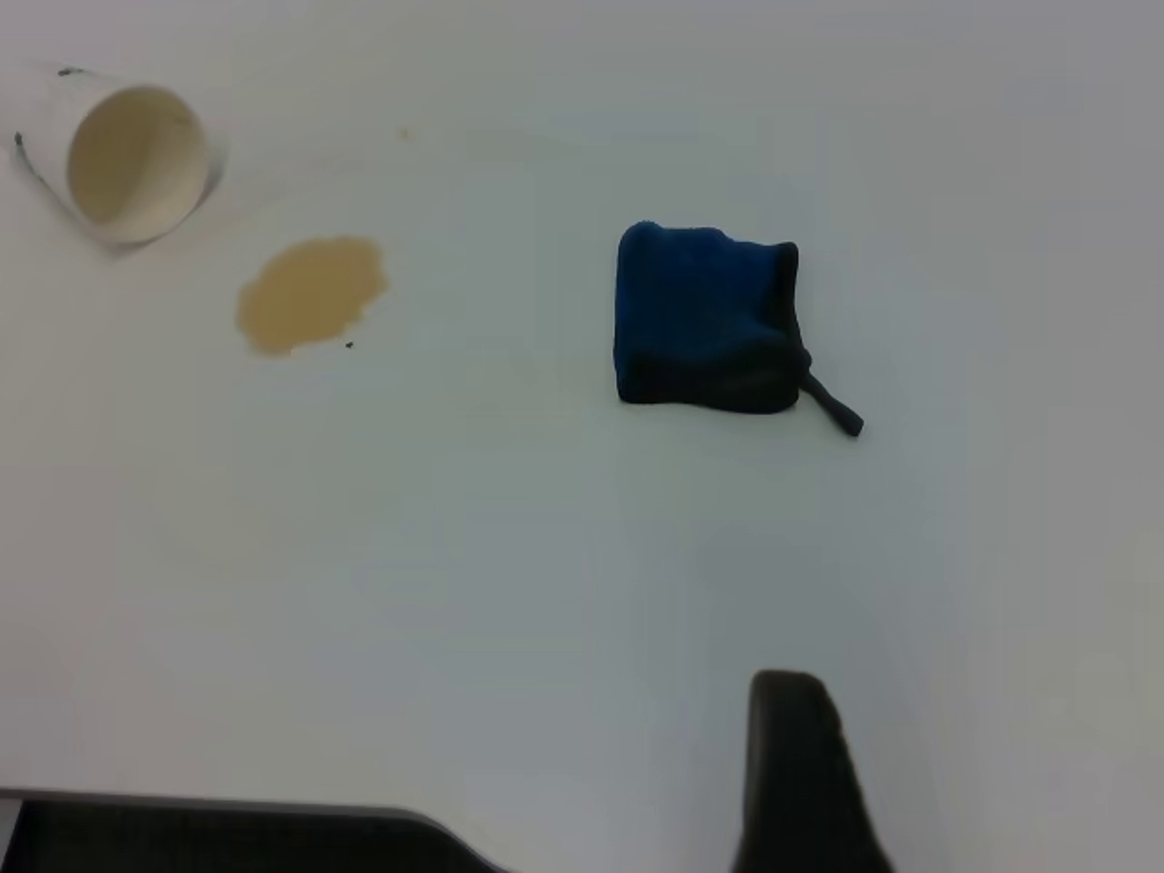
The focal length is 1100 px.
If the image were flipped only top to bottom, which side of the cup would the stain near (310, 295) be on, right or left? Return JSON.

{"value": "right"}

If a vertical crop line were drawn between the cup and the stain, which side, left or right, should you keep to retain the stain? Return JSON.

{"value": "right"}

